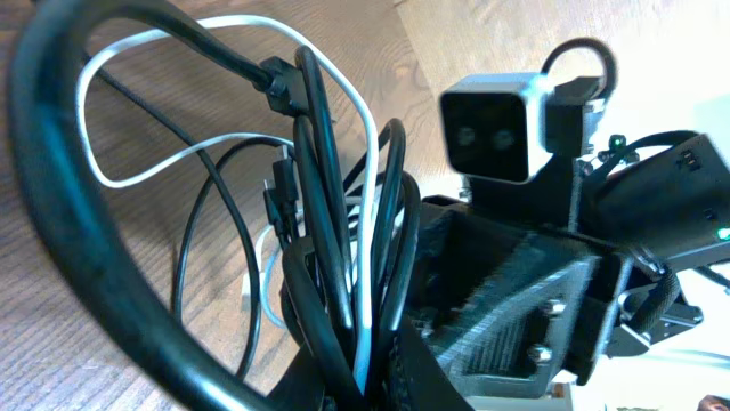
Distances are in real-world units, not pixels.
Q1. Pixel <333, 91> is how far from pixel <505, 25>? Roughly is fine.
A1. 45 cm

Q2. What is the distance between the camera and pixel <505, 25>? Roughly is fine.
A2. 71 cm

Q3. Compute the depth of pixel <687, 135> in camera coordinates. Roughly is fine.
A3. 19 cm

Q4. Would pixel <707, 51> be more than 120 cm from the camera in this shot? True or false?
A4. false

